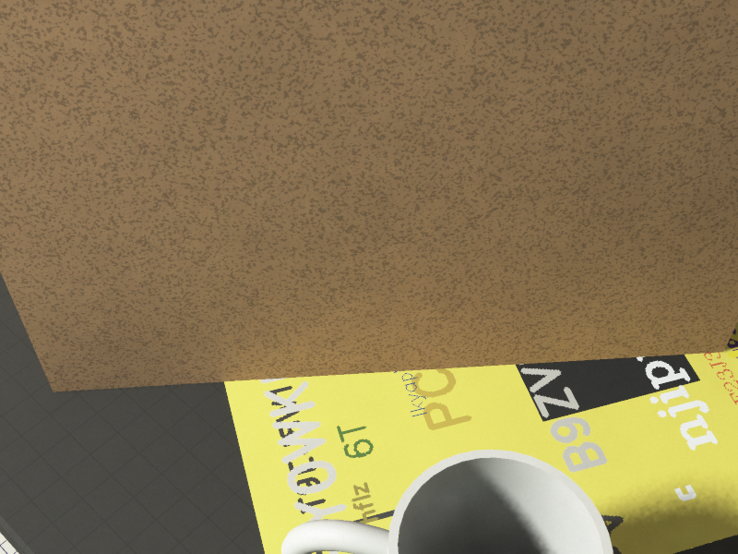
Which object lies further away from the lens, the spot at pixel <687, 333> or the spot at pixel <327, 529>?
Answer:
the spot at pixel <687, 333>
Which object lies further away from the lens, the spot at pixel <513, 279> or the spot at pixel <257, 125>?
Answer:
the spot at pixel <513, 279>
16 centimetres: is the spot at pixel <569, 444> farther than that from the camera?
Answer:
yep
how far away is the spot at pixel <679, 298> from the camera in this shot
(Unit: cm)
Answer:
approx. 39.8 centimetres
